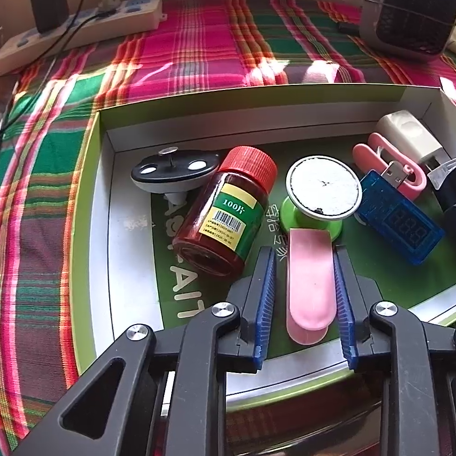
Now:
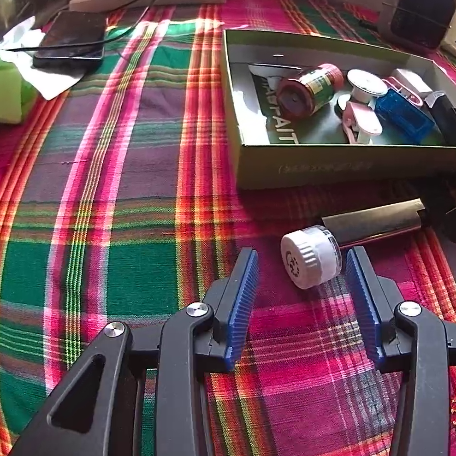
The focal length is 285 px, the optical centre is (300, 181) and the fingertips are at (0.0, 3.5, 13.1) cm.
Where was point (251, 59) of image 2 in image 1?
[153, 141]
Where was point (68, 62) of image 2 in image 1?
out of view
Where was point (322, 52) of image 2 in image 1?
[263, 109]
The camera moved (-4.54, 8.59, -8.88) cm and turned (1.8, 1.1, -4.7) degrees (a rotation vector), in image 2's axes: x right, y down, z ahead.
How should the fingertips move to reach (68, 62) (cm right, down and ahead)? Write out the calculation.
Same point in image 1: out of view, so can't triangulate
Depth by eye ≈ 17.5 cm
Right of the camera ≈ -20.8 cm
Down from the camera ≈ -10.7 cm
Offset = (right, down, depth) − fingertips = (-20.8, -10.7, 17.5) − (0.0, 3.5, 13.1) = (-20.8, -14.2, 4.4) cm
If I closed now, would that point be between the fingertips? no
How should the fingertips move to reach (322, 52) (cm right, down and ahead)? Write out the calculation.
Same point in image 1: (263, 109)
Lens distortion: too large to triangulate
Depth by eye ≈ 25.5 cm
Right of the camera ≈ 2.2 cm
Down from the camera ≈ -12.5 cm
Offset = (right, down, depth) − fingertips = (2.2, -12.5, 25.5) − (0.0, 3.5, 13.1) = (2.2, -16.0, 12.4) cm
If I closed now, would that point be between the fingertips? no
